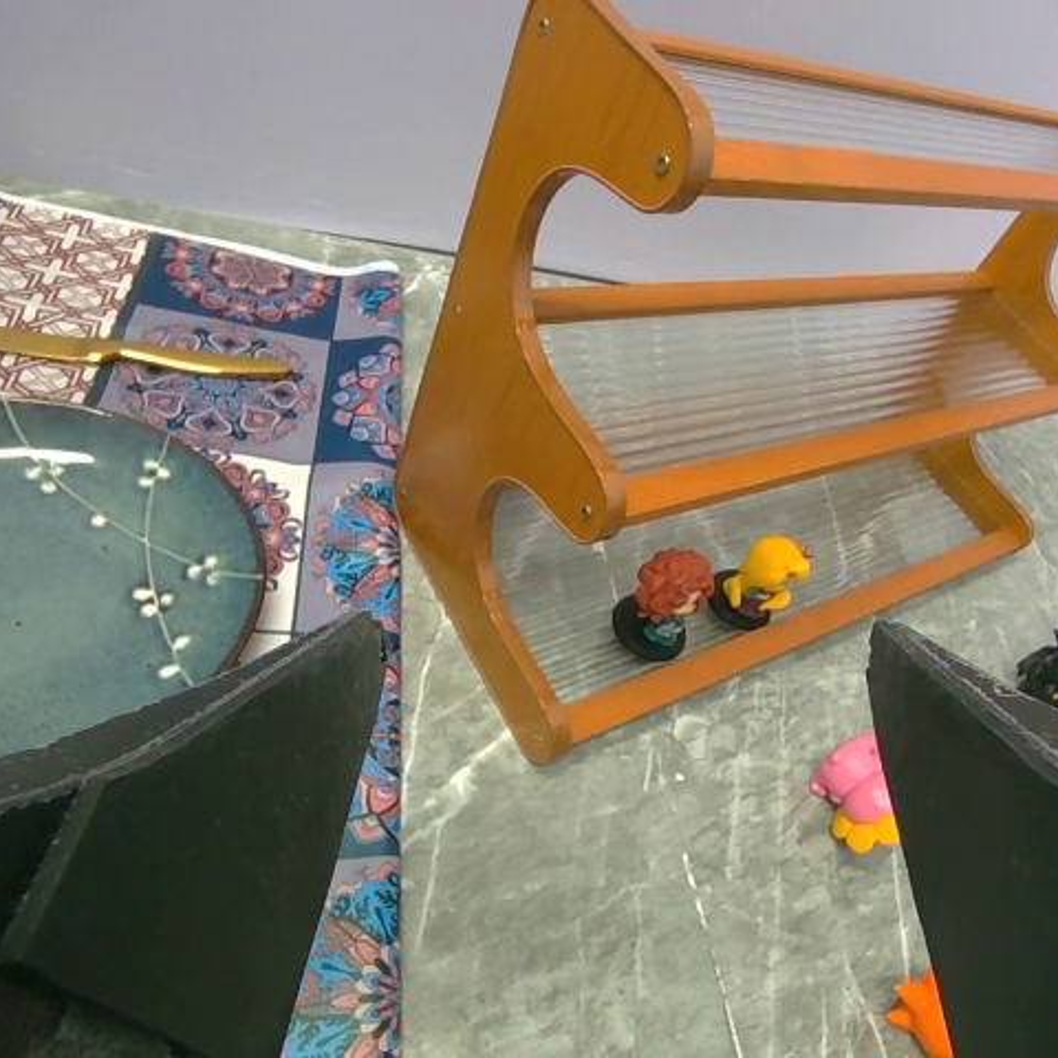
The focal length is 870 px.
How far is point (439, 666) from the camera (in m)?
0.465
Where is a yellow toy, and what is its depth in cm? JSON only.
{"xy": [763, 576], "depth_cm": 51.2}
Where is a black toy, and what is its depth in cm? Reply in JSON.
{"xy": [1052, 666], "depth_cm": 60.5}
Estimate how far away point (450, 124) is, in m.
0.610
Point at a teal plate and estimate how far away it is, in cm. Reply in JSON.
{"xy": [67, 565], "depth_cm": 40.7}
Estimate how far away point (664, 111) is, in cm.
28.1
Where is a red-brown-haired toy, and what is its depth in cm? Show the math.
Location: (666, 600)
Edges: (635, 655), (688, 551)
Size in pixels = √((688 − 635)² + (655 − 551)²) = 117 px
Real size ≈ 6.8 cm
Depth = focal length × real size / size in pixels = 870 × 6.8 / 117 = 50.6 cm
